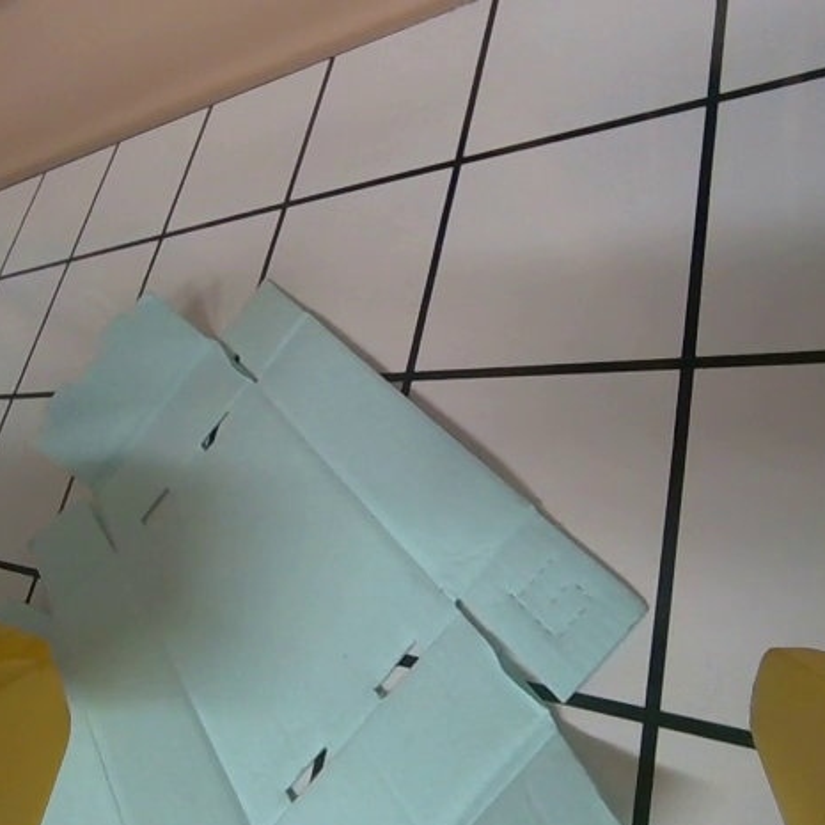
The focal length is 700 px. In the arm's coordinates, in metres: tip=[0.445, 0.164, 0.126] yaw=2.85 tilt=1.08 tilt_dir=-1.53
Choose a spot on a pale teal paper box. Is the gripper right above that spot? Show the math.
Pale teal paper box: at (286, 540)
Where the gripper would land: (637, 758)
Offset right in the picture ≈ -0.117 m
Offset up in the picture ≈ 0.082 m
Picture right, in the arm's axes = (cos(yaw), sin(yaw)) = (cos(2.85), sin(2.85)) = (-0.958, 0.287)
Picture up, in the arm's axes = (-sin(yaw), cos(yaw)) = (-0.287, -0.958)
Move = offset right * picture right + offset up * picture up = -0.117 * (-0.958, 0.287) + 0.082 * (-0.287, -0.958) = (0.089, -0.112) m
New position = tip + move = (0.445, 0.164) + (0.089, -0.112) = (0.534, 0.052) m
Distance to move = sqrt(0.089^2 + (-0.112)^2) = 0.143 m
Lined up (within 0.02 m)? 0.143 >= 0.02, so no
